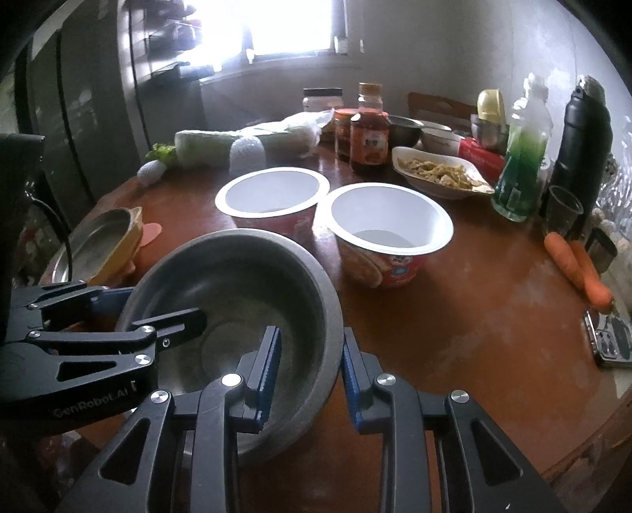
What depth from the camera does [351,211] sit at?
8.84 inches

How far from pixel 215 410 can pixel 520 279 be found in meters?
0.288

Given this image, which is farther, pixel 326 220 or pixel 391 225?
pixel 391 225

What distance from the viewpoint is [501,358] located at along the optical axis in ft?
0.455

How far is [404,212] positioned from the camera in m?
0.223

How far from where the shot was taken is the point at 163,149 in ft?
1.390

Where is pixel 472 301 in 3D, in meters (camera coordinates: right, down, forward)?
(0.142, 0.028, 0.181)

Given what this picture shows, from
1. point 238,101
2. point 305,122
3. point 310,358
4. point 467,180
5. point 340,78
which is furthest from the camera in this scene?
point 238,101

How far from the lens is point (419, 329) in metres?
0.168

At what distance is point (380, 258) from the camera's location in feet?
0.535

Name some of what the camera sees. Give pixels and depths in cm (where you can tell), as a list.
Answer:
- grey steel bowl (245, 276): 16.2 cm
- phone (612, 343)
- steel plate (95, 241)

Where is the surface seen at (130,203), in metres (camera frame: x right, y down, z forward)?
(-0.359, -0.132, 0.371)

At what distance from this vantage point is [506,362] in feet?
0.444

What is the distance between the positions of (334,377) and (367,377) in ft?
0.057

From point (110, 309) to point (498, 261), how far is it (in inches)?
14.25

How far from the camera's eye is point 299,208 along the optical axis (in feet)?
0.630

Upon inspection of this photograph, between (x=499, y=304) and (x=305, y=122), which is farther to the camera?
(x=305, y=122)

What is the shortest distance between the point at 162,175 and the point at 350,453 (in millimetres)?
573
